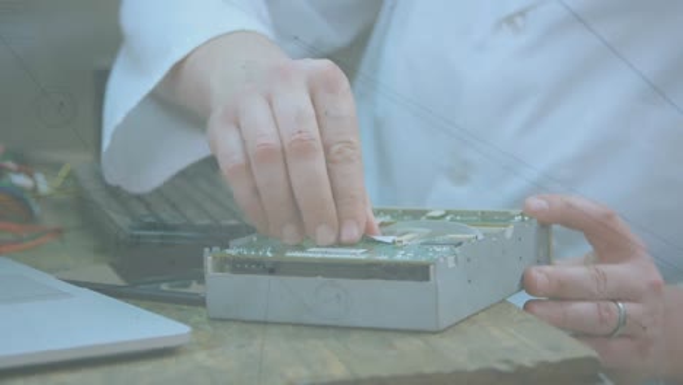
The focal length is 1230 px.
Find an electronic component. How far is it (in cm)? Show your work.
Pixel: (380, 270)
Edges: (207, 293), (549, 253)
Apparent size = sqrt((549 - 207)**2 + (293 - 253)**2) = 344 px
Real size ~ 20.1 cm
Depth = focal length * real size / apparent size = 1230 * 20.1 / 344 = 71.9 cm
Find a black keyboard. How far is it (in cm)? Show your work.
Pixel: (162, 219)
Edges: (83, 212), (253, 229)
Apparent size = sqrt((253 - 83)**2 + (229 - 212)**2) = 171 px
Real size ~ 13.9 cm
Depth = focal length * real size / apparent size = 1230 * 13.9 / 171 = 100.0 cm
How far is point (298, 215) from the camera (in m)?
0.784
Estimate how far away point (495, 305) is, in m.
0.753
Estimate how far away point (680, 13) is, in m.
0.724
